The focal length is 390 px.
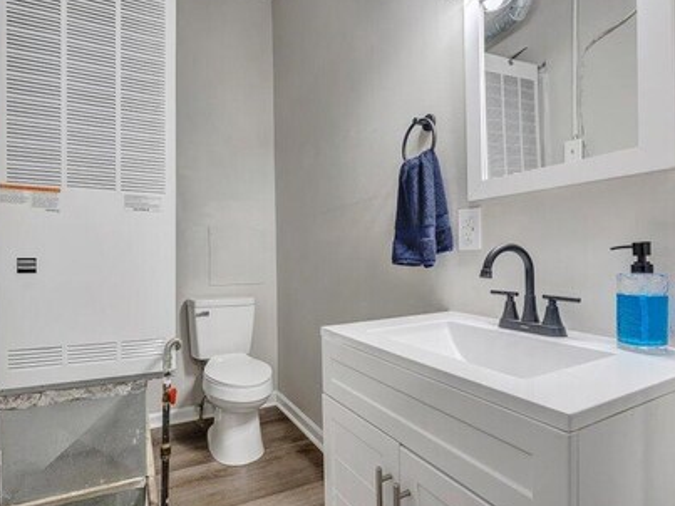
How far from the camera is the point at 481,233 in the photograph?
4.12 ft

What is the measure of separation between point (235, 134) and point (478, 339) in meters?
2.11

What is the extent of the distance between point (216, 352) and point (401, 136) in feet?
5.27

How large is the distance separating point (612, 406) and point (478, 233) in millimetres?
722

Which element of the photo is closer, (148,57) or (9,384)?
(9,384)

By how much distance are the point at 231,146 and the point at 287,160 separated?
0.41 meters

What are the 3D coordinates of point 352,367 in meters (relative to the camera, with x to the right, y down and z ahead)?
(0.03, 0.29, 1.00)

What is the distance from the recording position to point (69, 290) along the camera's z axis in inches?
48.4

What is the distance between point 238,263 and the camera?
8.51 feet

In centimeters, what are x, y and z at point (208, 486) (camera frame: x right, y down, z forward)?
(-60, 108, 175)

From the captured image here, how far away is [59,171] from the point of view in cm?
121

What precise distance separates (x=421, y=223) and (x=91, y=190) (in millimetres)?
1116

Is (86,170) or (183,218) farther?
(183,218)

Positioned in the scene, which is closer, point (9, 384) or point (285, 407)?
point (9, 384)

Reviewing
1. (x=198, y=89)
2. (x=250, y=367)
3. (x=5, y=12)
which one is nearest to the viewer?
(x=5, y=12)

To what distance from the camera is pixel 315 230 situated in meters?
2.19

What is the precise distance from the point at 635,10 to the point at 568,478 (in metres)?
0.94

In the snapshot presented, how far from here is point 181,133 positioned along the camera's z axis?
94.8 inches

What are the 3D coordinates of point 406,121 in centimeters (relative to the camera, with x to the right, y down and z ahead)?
(25, -51, 156)

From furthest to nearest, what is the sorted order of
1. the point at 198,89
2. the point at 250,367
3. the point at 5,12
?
the point at 198,89 → the point at 250,367 → the point at 5,12

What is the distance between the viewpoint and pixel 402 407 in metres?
0.84

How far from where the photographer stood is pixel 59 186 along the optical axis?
1205 mm

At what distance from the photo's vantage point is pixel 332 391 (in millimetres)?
1091
